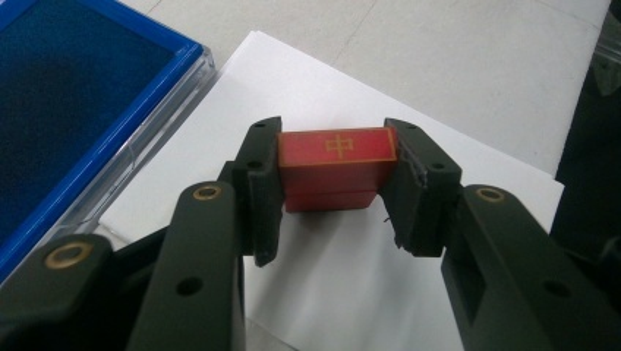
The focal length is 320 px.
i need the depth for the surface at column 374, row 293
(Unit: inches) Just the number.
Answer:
4.5
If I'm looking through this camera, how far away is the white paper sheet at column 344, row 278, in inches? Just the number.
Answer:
4.6
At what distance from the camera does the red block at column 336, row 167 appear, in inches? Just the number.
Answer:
3.7
